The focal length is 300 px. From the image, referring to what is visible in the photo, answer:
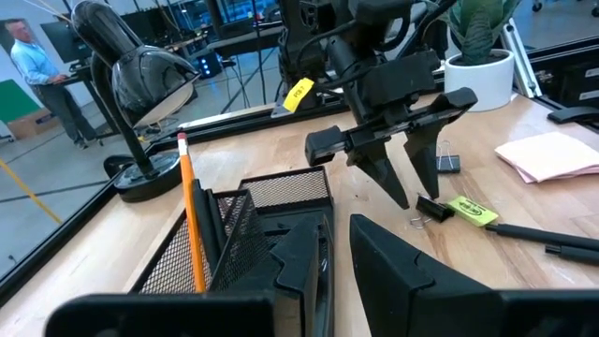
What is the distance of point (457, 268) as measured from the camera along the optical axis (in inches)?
9.91

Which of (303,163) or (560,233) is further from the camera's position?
(303,163)

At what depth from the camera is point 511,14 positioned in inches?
16.80

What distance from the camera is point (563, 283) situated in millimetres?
220

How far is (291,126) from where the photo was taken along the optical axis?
0.62m

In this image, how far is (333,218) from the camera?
339 millimetres

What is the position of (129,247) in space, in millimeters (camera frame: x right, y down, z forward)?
(-226, 99, 394)

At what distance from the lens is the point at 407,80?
0.26 meters

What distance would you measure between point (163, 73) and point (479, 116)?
0.47 metres

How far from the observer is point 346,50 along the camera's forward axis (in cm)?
30.6

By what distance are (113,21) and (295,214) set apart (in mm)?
345

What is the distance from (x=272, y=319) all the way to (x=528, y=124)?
0.49 metres

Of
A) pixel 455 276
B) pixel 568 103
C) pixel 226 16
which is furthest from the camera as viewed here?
pixel 226 16

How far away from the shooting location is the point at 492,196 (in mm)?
312

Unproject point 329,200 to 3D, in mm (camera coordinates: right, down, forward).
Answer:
(33, 34, 358)

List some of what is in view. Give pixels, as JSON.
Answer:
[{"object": "orange pencil", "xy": [192, 215]}]

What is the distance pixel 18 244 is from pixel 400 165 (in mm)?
2994
